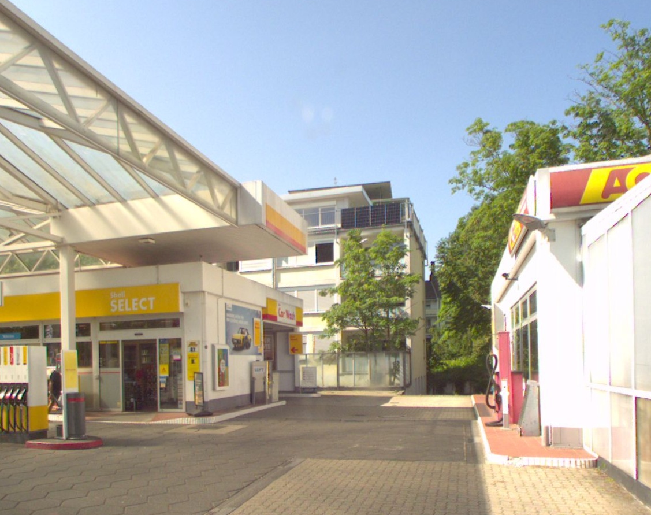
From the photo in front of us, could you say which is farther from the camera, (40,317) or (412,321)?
(412,321)

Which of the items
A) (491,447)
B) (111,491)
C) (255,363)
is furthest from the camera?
(255,363)

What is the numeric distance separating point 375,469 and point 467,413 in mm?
8961

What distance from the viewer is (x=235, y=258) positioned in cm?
1882

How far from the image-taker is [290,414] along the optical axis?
16219 millimetres

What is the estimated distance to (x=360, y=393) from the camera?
91.1 feet

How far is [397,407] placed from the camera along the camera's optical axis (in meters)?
18.3

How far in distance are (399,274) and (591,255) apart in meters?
20.8

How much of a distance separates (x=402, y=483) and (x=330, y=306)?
26.8m

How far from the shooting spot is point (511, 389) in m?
12.5

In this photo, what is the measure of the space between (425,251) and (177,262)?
26.5 metres

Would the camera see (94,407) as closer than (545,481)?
No

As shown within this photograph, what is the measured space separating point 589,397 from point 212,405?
403 inches

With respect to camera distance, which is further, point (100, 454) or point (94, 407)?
point (94, 407)

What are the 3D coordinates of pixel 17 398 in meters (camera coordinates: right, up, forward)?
(-6.19, -2.72, 10.34)

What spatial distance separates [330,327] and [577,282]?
21200mm

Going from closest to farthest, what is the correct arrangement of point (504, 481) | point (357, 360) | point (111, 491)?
point (111, 491) → point (504, 481) → point (357, 360)

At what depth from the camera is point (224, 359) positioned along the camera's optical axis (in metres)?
16.5

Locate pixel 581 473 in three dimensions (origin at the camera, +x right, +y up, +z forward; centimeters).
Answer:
(341, -286, 751)

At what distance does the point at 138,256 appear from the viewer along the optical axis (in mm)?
17955

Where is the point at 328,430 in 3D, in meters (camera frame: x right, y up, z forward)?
(0.04, -3.69, 11.74)

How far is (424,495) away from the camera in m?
6.27

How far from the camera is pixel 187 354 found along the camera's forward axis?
1541 centimetres
